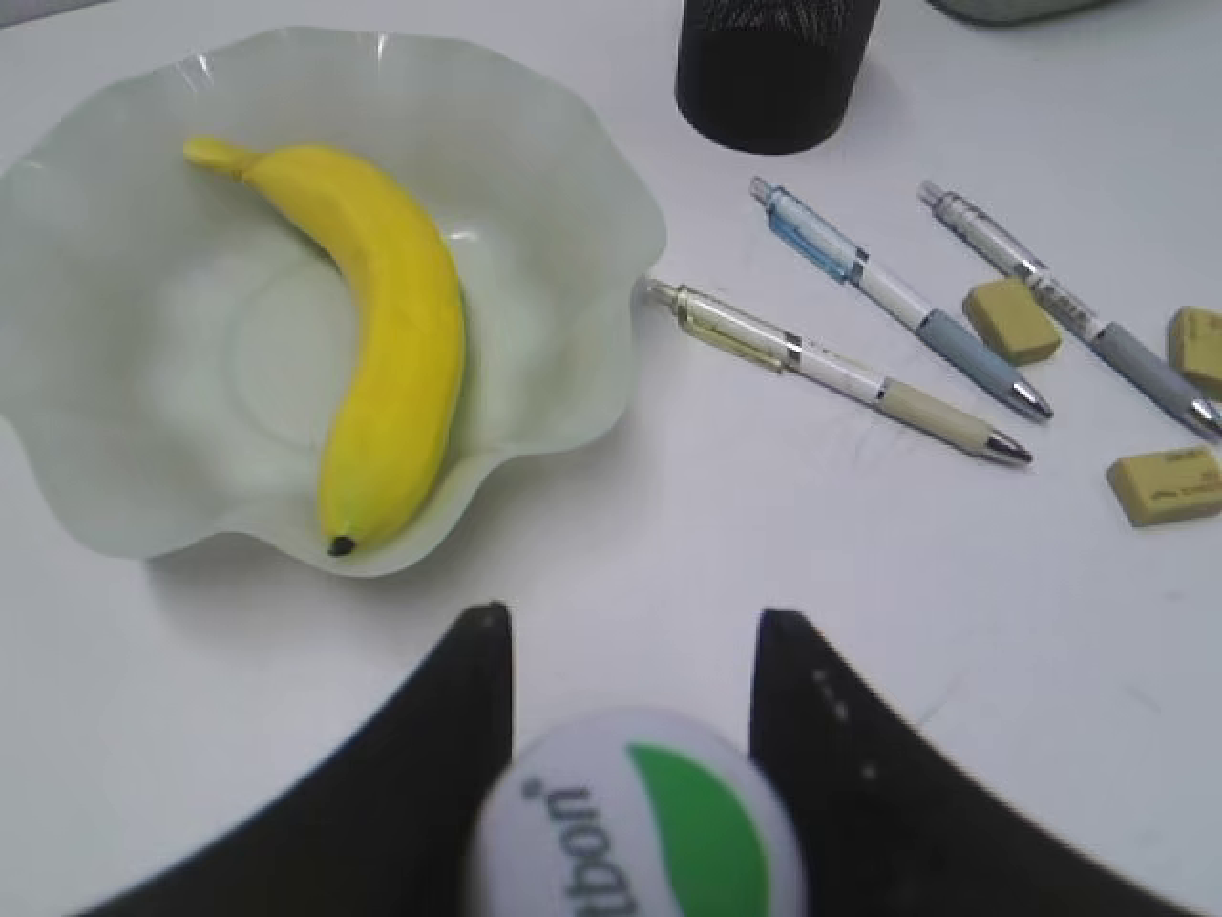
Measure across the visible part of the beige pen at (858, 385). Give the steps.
Real size ~ 14.6 cm
Edge pixels: (649, 292), (1027, 461)
Size in pixels = sqrt((1027 - 649)**2 + (461 - 292)**2) = 414 px
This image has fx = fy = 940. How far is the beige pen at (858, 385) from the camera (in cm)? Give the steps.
Distance from the camera = focal length * real size / size in pixels = 940 * 14.6 / 414 = 33.1 cm
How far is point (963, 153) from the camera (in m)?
0.410
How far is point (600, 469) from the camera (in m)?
0.315
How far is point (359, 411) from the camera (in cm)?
26.6
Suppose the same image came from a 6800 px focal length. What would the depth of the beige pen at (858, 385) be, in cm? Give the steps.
Distance from the camera = focal length * real size / size in pixels = 6800 * 14.6 / 414 = 239.8 cm
